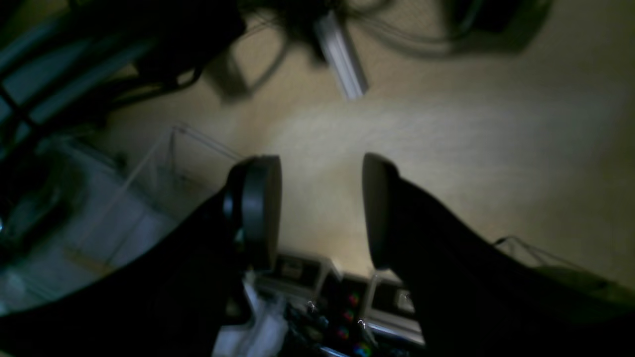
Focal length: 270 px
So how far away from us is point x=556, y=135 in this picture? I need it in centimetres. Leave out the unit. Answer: 22.2
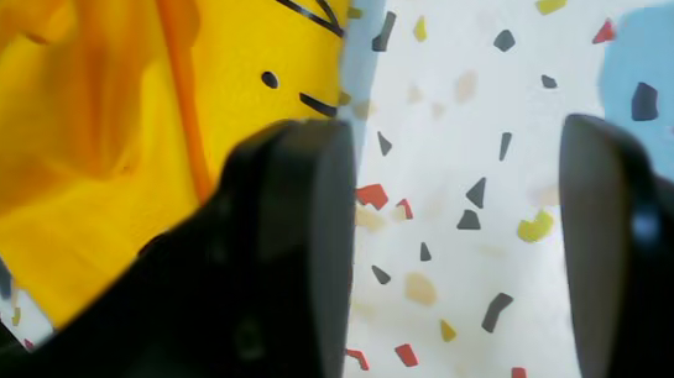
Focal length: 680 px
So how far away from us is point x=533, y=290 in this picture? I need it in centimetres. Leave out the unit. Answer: 19.9
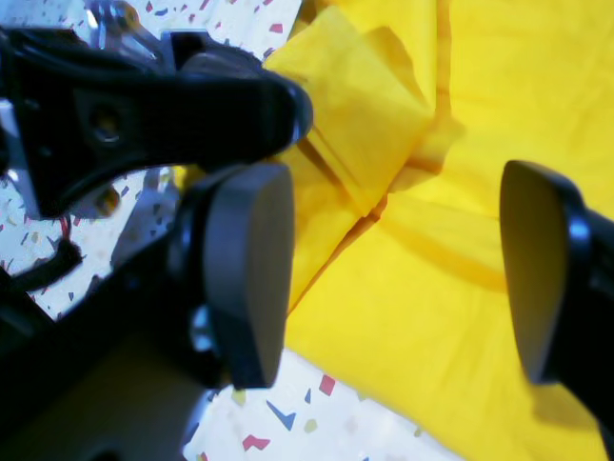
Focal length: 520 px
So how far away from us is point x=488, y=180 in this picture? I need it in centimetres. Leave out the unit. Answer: 23.7
